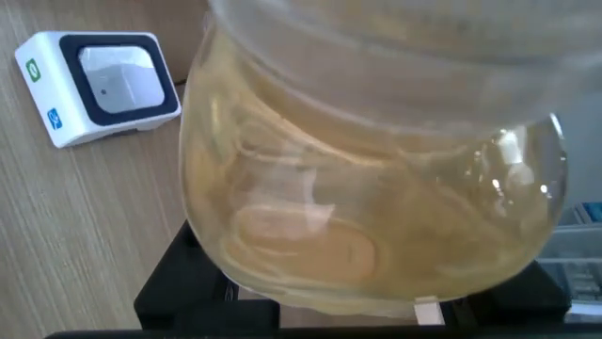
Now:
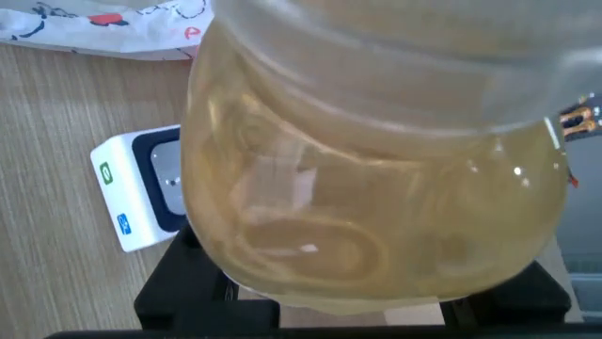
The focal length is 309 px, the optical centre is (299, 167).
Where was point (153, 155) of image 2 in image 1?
[82, 56]
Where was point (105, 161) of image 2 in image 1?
[32, 58]
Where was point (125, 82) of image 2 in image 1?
out of view
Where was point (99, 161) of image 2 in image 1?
[24, 59]
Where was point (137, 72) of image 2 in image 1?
out of view
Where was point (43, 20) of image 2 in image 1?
out of view
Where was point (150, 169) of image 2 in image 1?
[79, 69]
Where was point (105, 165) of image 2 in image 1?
[32, 62]
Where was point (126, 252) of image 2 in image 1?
[58, 148]
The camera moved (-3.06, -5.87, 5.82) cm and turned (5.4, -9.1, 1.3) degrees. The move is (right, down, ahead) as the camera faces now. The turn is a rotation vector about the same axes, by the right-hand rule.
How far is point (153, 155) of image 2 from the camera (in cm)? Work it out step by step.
In image 1: (82, 56)
Lens distortion: small
Corrected for the turn = (82, 56) rotated by (-5.4, 9.1, -1.3) degrees = (151, 100)
Shift in y = 100 − 155 = -55 px
Pixels from centre = 100 − 167 = -67 px
Depth = (focal length × move down − pixels from centre × move ahead) / shift = (309 × (-5.87) − (-67) × 5.82) / (-55) = (-1813.83 − (-389.94)) / (-55) = -1423.89 / (-55) = 25.9 cm
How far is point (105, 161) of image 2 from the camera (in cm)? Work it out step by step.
In image 1: (32, 58)
Lens distortion: small
Corrected for the turn = (32, 58) rotated by (-5.4, 9.1, -1.3) degrees = (111, 104)
Shift in y = 104 − 161 = -57 px
Pixels from centre = 104 − 167 = -63 px
Depth = (focal length × move down − pixels from centre × move ahead) / shift = (309 × (-5.87) − (-63) × 5.82) / (-57) = (-1813.83 − (-366.66)) / (-57) = -1447.17 / (-57) = 25.4 cm
